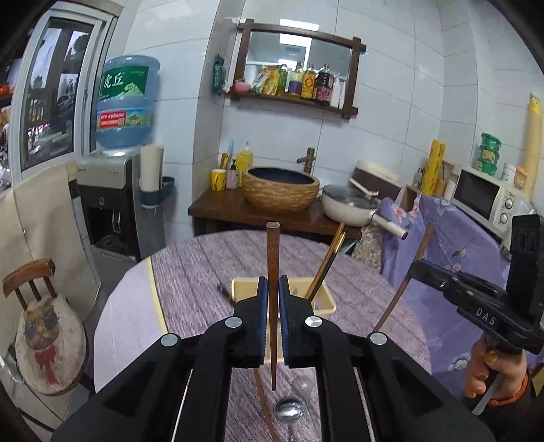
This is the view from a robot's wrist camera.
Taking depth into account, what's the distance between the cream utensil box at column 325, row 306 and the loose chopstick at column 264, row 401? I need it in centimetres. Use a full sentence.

The Euclidean distance from the cream utensil box at column 325, row 306 to the loose chopstick at column 264, row 401 measures 18.9 centimetres.

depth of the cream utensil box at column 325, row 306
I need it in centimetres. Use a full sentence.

The cream utensil box at column 325, row 306 is at a depth of 29.2 centimetres.

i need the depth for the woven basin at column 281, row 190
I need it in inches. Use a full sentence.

The range from the camera to the woven basin at column 281, row 190 is 33.5 inches.

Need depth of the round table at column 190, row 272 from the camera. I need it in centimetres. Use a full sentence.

The z-distance from the camera to the round table at column 190, row 272 is 50.0 centimetres.

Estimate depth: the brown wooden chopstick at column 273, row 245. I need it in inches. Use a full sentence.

The brown wooden chopstick at column 273, row 245 lies at roughly 4.2 inches from the camera.

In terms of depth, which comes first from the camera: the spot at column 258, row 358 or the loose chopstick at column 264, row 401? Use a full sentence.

Of the spot at column 258, row 358 and the loose chopstick at column 264, row 401, the lower depth value goes to the spot at column 258, row 358.

